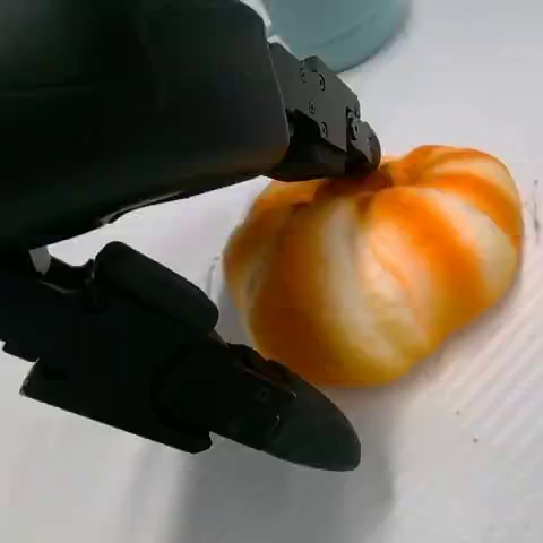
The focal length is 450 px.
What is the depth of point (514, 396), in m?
0.134
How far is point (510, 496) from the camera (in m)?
0.121
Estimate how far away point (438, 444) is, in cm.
13.7
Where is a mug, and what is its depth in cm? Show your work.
Pixel: (341, 31)
Opposite edges: (276, 35), (393, 35)
Span in pixels = 393 - 276 = 117 px
Actual span: about 6.9 cm
Depth = focal length * actual span / span in pixels = 450 * 6.9 / 117 = 26.5 cm
